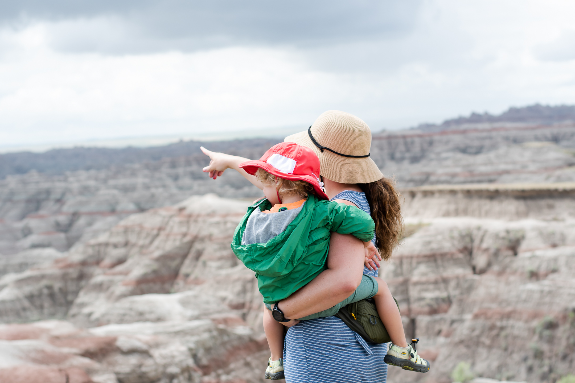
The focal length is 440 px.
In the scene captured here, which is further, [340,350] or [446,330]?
[446,330]

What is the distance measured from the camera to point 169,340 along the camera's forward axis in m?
14.1

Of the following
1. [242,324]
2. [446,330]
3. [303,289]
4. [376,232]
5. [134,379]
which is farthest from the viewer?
[446,330]

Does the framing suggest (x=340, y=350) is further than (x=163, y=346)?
No

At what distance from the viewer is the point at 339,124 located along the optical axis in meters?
2.83

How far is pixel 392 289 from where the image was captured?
2905 centimetres

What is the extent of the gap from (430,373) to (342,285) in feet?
76.2

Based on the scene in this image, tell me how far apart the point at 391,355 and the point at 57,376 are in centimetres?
993

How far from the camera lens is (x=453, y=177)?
2803 inches

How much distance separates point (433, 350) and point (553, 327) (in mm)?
6390

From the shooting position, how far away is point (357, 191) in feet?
9.33

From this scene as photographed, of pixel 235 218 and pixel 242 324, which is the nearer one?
pixel 242 324

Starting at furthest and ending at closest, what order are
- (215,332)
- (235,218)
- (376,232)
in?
(235,218) > (215,332) > (376,232)

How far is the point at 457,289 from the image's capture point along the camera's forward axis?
92.3 ft

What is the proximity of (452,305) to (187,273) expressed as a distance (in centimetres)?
2278

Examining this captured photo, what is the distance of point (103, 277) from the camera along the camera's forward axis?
40.7m

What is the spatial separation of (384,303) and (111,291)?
130ft

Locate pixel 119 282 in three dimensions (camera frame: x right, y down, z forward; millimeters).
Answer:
(-14795, 8061, 39062)

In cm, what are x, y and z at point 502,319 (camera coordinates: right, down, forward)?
(1097, 656, 2264)

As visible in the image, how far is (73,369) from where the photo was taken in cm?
1081

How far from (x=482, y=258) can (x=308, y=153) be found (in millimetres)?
30042

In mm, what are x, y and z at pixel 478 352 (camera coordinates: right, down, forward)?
(9590, 8105, 22281)

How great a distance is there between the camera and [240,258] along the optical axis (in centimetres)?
253
